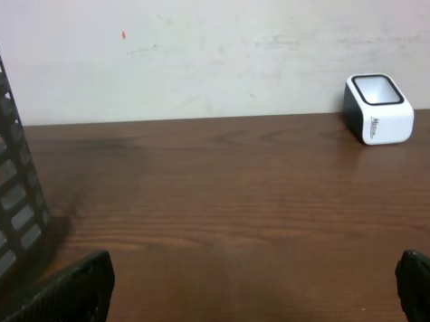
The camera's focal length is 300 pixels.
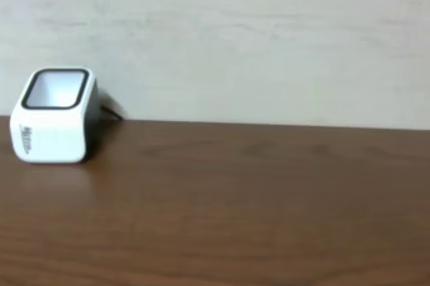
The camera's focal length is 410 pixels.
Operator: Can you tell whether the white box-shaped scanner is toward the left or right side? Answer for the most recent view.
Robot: left
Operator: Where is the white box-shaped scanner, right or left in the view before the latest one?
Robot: right
